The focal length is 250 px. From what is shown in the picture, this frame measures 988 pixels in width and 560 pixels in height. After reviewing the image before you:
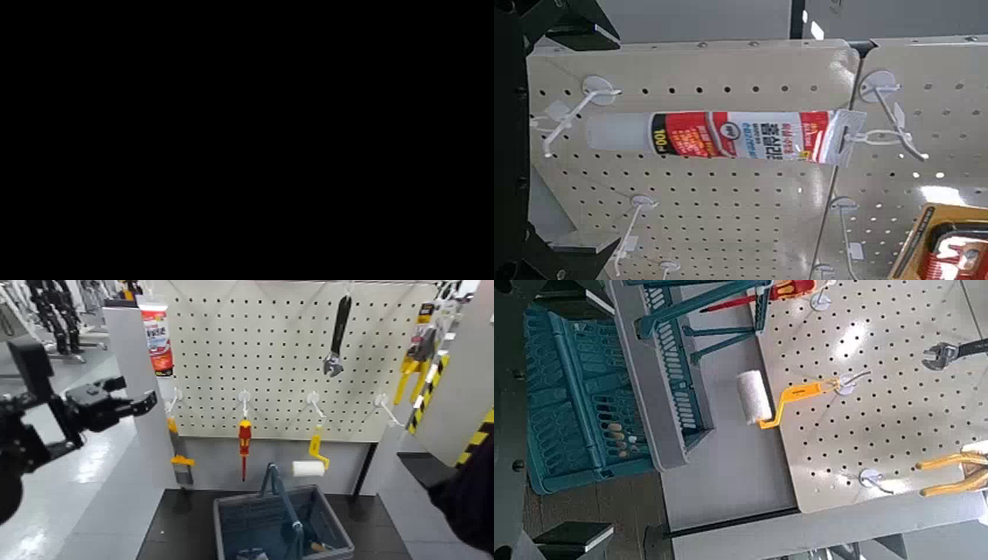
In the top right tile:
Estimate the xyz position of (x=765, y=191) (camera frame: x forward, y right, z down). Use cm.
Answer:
(34.1, 3.2, 6.6)

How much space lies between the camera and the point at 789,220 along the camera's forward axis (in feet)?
1.232

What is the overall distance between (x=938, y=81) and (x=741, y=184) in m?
0.242

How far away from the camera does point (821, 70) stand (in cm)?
24.3

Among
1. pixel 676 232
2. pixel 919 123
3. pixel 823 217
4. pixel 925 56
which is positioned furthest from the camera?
pixel 676 232

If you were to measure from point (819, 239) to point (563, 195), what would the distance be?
0.396m

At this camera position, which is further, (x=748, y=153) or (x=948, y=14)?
(x=948, y=14)

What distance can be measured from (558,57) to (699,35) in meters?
0.141

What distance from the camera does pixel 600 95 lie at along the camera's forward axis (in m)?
0.266

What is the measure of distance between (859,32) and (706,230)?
1.108 ft

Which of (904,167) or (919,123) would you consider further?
(904,167)

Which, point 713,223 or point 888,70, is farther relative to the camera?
point 713,223

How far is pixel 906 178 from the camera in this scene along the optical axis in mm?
315

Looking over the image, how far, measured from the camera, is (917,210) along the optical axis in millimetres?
349

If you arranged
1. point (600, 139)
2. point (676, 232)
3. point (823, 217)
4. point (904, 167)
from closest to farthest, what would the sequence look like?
point (600, 139), point (904, 167), point (823, 217), point (676, 232)

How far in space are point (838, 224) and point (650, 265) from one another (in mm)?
347

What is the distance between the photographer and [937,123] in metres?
0.268

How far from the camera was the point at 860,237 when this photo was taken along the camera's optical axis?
392 millimetres

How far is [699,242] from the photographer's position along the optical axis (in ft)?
1.374

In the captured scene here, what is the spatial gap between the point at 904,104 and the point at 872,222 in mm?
193

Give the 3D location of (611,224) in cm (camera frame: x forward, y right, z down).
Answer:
(40.4, -21.1, 13.1)

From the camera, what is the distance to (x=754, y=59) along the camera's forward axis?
240 mm

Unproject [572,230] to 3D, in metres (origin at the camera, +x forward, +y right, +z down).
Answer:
(0.465, -0.315, 0.162)
